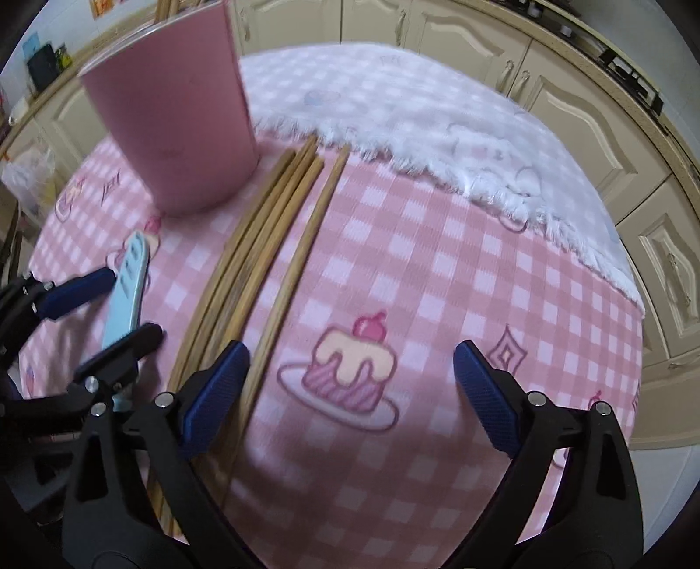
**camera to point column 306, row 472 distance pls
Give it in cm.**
~9.2 centimeters

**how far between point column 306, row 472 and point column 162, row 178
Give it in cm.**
~15.8 centimeters

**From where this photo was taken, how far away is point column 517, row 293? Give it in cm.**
~12.9 centimeters

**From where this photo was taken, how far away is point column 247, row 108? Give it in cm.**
~12.7 centimeters

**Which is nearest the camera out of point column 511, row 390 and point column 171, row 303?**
point column 511, row 390

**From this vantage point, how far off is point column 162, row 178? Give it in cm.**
~11.0 centimeters

